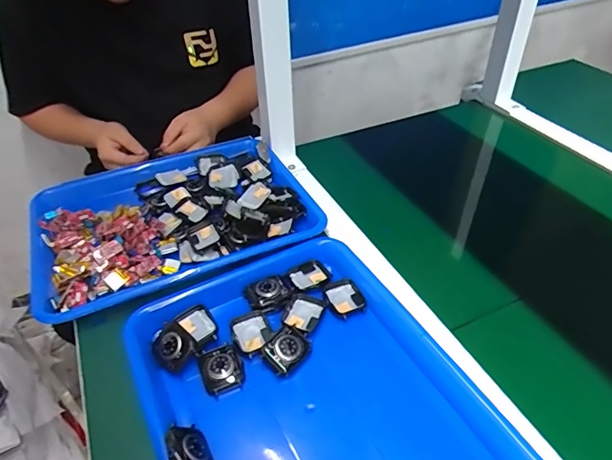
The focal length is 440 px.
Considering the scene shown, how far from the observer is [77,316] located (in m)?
0.449

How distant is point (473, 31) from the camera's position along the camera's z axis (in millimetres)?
1405

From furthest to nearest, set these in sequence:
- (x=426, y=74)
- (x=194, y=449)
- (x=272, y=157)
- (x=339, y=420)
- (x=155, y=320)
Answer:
(x=426, y=74) > (x=272, y=157) > (x=155, y=320) > (x=339, y=420) > (x=194, y=449)

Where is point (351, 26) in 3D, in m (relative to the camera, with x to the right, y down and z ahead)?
(0.130, -0.588, 1.275)

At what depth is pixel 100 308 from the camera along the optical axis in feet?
1.496

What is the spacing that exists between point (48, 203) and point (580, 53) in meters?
1.883

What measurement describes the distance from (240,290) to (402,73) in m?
1.168

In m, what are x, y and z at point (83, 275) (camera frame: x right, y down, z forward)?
(-0.238, 0.048, 0.473)

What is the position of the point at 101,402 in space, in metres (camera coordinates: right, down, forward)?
(-0.190, 0.160, 0.409)

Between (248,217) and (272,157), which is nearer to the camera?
(248,217)

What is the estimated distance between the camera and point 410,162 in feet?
2.837

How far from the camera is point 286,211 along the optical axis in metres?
0.544

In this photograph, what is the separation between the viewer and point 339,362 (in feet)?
1.386

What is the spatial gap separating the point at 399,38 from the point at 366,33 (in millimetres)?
104

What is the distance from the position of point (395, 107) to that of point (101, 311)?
4.283 feet

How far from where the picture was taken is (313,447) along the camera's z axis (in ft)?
1.203

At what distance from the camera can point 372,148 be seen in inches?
32.18

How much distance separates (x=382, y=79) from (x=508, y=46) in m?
0.693

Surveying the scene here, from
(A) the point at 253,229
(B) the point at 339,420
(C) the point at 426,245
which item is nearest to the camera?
(B) the point at 339,420

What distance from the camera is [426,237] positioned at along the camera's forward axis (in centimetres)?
99.2

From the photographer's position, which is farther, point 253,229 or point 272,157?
point 272,157

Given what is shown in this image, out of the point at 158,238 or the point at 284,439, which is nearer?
the point at 284,439

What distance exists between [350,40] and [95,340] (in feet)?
3.824
